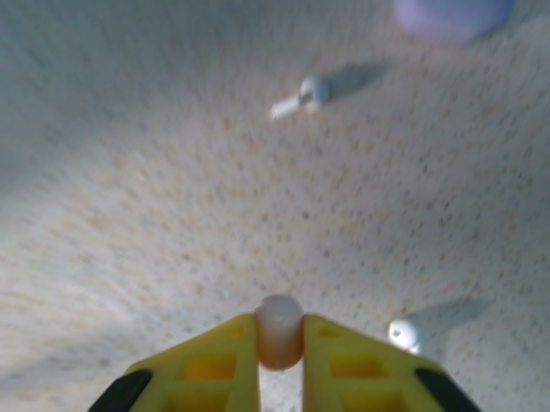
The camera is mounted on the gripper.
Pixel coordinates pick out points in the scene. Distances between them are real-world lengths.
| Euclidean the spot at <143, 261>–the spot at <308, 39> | 6.2in |
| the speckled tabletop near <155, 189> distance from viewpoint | 7.4in |
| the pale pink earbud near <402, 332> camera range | 7.1in |
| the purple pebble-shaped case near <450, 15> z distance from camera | 6.7in |
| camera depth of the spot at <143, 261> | 7.3in |
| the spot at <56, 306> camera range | 7.2in |
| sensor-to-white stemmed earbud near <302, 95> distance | 7.2in |
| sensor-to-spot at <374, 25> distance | 7.7in |
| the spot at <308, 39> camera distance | 7.6in |
